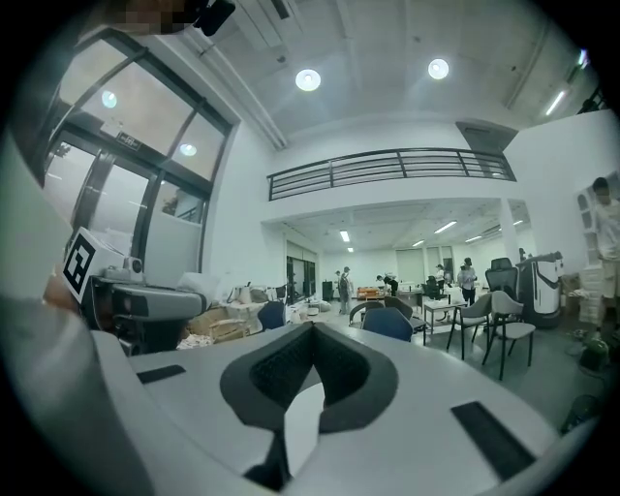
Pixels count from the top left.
In this photo, of the point at (x=236, y=331) and the point at (x=362, y=211), the one closer to the camera is the point at (x=236, y=331).
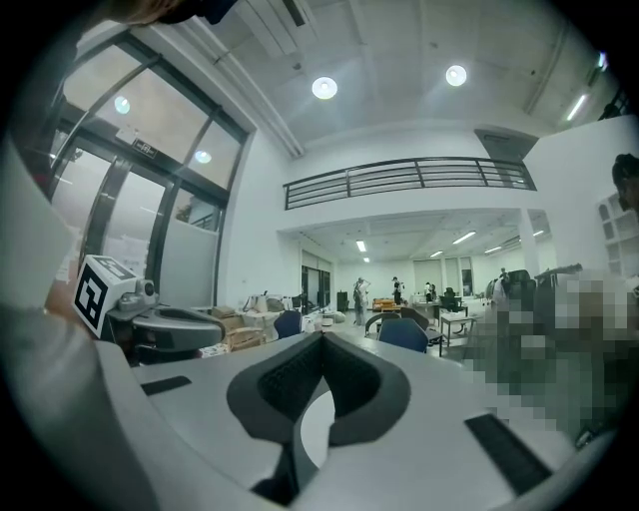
In this photo, of the point at (x=280, y=284) and the point at (x=212, y=290), the one closer to the camera is the point at (x=212, y=290).
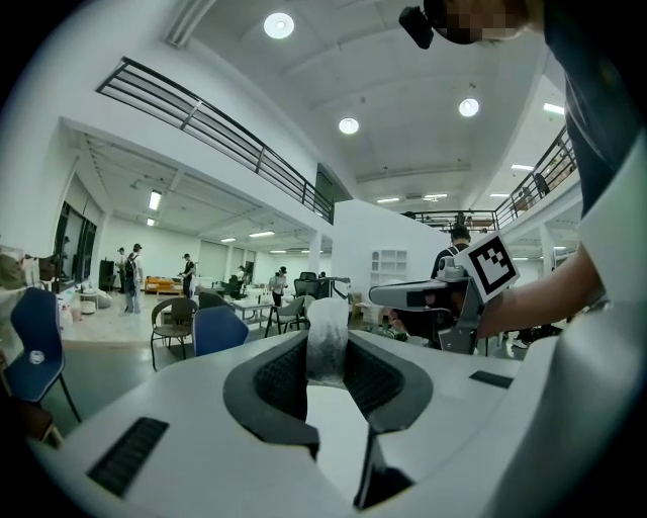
In this photo, of the point at (x=312, y=146) and the point at (x=279, y=259), the one closer to the camera is the point at (x=312, y=146).
